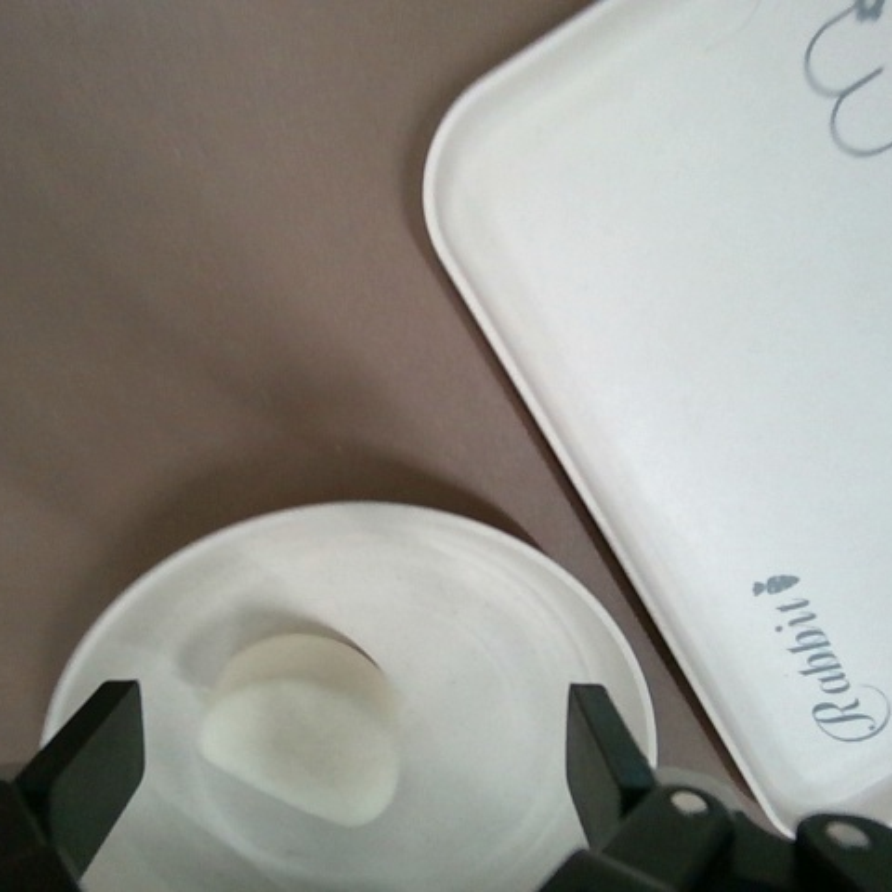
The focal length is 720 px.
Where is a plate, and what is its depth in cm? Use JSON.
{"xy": [478, 630], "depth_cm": 23.7}
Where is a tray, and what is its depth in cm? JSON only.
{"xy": [710, 209], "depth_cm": 20.9}
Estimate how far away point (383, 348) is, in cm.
21.7
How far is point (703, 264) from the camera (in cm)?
21.3
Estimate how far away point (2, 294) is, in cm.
20.4
